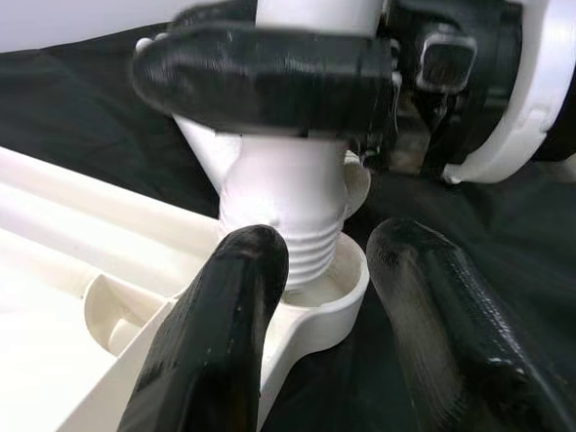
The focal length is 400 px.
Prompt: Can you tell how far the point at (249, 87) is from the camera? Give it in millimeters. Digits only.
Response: 90

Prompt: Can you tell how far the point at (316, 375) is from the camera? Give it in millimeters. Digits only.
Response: 156

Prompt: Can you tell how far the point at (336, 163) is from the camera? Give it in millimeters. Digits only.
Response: 128

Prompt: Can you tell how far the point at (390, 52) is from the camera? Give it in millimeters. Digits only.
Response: 91

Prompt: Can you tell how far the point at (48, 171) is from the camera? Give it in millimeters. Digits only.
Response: 238

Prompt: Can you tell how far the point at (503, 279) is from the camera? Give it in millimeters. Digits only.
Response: 202

